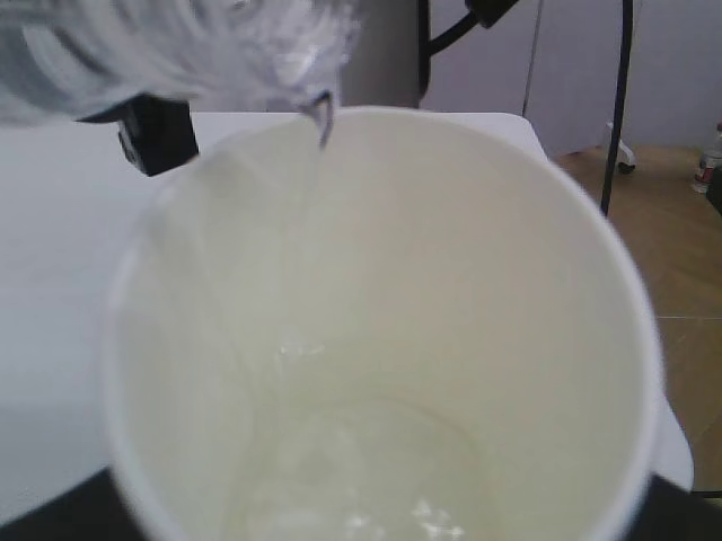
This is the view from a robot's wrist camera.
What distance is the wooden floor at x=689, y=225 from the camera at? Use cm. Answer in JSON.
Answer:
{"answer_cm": 161.4}
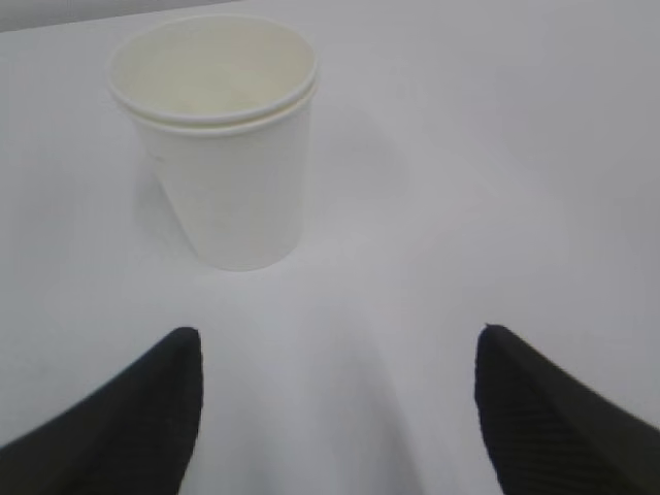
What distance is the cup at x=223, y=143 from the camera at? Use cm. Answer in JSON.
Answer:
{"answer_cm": 16.6}
